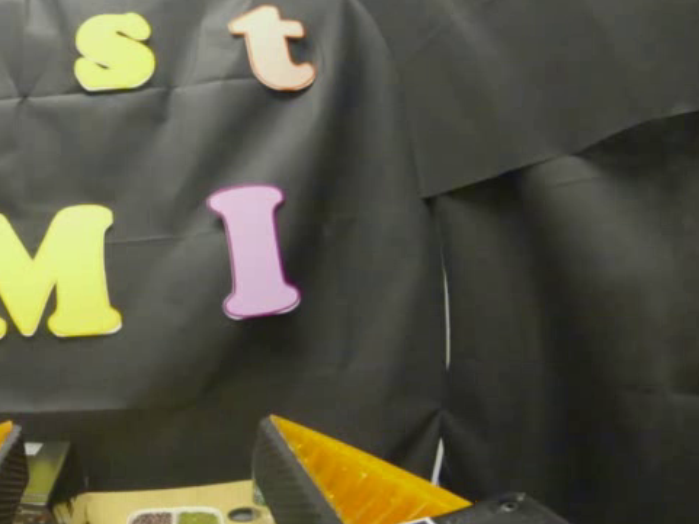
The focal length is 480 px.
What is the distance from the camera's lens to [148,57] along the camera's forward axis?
972mm

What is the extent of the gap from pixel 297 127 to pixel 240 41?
0.318 meters

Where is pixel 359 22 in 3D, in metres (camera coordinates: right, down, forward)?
(0.104, -0.754, 1.196)

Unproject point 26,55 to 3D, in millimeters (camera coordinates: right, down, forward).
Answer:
(-735, -600, 840)

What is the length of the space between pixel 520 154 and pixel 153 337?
2.720 feet

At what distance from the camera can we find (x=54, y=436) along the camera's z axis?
72.9 cm

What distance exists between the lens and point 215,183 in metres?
0.977

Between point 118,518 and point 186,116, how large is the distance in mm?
958

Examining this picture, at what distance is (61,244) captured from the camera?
0.819 meters

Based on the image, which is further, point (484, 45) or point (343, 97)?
point (343, 97)

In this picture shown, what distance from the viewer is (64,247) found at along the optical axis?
820 millimetres

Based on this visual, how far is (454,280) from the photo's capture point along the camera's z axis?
1.062 m

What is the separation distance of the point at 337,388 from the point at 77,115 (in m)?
0.912

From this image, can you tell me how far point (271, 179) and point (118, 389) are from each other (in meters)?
0.600

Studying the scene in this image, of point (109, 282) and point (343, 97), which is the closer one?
point (109, 282)

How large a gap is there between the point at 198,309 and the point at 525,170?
722mm

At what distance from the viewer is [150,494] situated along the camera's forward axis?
718mm

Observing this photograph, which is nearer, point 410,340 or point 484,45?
point 484,45

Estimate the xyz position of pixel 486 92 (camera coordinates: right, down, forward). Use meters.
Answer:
(0.324, -0.373, 0.894)

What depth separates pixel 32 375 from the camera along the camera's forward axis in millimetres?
734

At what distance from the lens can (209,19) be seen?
3.471 feet
